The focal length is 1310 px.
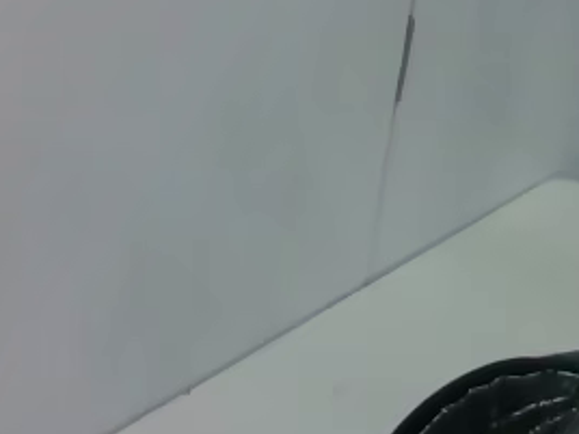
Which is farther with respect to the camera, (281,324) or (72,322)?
(281,324)

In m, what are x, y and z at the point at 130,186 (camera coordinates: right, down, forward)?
(-0.058, -0.011, 0.496)

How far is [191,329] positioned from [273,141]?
8.8 centimetres

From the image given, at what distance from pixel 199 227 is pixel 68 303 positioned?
0.073m

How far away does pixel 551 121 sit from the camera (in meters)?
0.819

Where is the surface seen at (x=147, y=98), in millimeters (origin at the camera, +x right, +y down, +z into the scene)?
(-50, -43, 484)

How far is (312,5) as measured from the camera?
549mm

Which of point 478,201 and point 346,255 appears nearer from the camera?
point 346,255

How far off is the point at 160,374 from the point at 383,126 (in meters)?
0.169

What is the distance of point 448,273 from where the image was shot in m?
0.725

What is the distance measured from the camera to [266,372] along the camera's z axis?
24.04 inches

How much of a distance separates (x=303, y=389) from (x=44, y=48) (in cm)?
23.1

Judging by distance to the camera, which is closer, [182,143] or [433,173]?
[182,143]

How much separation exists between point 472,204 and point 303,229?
185 mm

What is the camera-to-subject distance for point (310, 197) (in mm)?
608

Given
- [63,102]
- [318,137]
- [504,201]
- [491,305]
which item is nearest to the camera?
[63,102]

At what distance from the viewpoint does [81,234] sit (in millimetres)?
483

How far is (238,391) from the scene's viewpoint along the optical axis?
59.3 cm

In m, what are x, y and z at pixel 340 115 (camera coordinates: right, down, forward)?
(0.023, -0.046, 0.601)

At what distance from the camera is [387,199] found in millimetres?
674

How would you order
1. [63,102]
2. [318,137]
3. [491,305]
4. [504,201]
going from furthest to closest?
[504,201], [491,305], [318,137], [63,102]

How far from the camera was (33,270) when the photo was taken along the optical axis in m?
0.470

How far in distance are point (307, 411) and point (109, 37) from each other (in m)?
0.209
